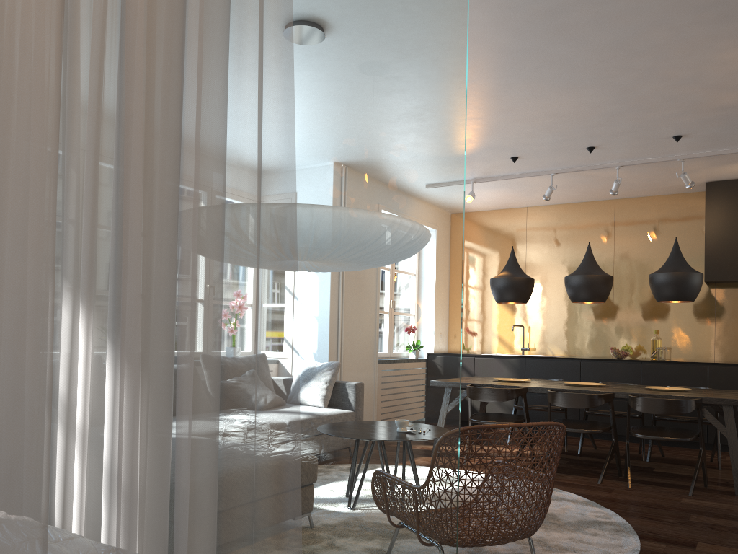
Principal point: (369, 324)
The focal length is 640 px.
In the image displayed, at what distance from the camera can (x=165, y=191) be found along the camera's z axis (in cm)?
86

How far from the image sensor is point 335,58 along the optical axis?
2.09 meters

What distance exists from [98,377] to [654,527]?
3.63 m

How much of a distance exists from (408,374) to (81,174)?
4.09 feet

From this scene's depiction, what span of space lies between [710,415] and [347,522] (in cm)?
371

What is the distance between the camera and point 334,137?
6.83 feet

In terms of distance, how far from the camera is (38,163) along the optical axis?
2.33ft

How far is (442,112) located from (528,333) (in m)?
6.56

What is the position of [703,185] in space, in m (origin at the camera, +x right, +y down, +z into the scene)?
(3.61, -1.51, 6.87)

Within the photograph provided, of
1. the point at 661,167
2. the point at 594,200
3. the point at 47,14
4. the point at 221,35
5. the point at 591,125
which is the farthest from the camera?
the point at 594,200

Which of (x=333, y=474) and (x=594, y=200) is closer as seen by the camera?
(x=333, y=474)

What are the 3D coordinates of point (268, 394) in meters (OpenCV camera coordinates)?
(-0.18, 0.12, 1.14)

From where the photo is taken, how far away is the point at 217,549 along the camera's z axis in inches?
40.9

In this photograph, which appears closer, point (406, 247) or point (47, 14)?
point (47, 14)

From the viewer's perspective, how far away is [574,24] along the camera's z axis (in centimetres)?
348

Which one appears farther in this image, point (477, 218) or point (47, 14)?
point (477, 218)

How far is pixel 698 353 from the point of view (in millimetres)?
7131

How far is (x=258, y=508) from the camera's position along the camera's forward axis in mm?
1115

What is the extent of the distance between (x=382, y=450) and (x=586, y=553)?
5.74ft

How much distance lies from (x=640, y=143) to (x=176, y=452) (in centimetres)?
558

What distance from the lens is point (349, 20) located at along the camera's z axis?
6.77 feet

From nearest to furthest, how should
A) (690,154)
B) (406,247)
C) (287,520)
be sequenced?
1. (287,520)
2. (406,247)
3. (690,154)

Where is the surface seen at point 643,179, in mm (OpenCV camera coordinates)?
(2888, -1529, 6694)
